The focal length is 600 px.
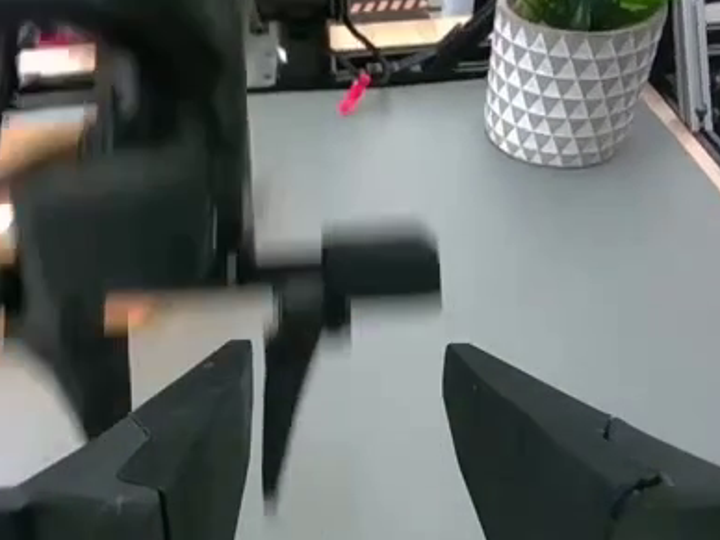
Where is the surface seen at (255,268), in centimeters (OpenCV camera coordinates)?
(-3.5, -0.1, 19.6)

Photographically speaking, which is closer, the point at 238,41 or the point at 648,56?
the point at 238,41

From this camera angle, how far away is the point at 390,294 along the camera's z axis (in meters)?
0.175

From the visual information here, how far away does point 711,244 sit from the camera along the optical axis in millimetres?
484

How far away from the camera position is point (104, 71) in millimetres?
176

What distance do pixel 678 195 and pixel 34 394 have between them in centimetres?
52.3

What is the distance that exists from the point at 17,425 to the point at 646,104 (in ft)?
2.036

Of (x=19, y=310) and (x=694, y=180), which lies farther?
(x=694, y=180)

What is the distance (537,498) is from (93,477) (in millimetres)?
52

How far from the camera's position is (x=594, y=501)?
0.215 feet

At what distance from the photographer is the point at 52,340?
7.26 inches

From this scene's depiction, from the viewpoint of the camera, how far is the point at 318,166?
0.555 metres

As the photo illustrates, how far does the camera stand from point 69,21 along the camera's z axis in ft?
0.480

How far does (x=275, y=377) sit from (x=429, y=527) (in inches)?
7.54

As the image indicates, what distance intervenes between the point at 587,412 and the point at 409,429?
303 mm

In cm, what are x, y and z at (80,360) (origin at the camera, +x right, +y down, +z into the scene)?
(-9.4, 3.1, 19.4)

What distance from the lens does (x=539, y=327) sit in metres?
0.428

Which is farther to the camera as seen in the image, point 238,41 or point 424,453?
point 424,453

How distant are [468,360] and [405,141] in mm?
498

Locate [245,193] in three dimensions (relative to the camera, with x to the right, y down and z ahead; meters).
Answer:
(-0.038, -0.025, 0.197)

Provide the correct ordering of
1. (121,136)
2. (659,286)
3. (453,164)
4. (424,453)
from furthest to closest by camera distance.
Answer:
(453,164)
(659,286)
(424,453)
(121,136)

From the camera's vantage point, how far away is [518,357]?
1.347 ft

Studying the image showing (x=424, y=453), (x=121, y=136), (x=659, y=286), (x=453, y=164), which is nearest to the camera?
(x=121, y=136)
